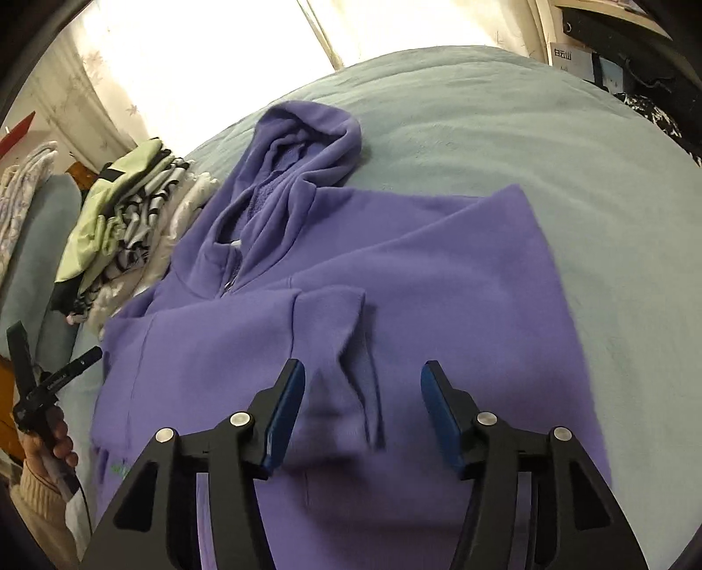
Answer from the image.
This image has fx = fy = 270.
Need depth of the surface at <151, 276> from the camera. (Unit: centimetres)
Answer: 31.3 cm from the camera.
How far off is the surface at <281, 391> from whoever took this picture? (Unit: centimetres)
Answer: It's 9.5 cm away.
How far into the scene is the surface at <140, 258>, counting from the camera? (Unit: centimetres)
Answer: Around 30.3 cm.
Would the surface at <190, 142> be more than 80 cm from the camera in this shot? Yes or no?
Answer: yes
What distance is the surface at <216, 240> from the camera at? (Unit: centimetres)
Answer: Roughly 28.1 cm from the viewpoint.
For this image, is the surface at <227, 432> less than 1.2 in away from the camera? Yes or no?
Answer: no
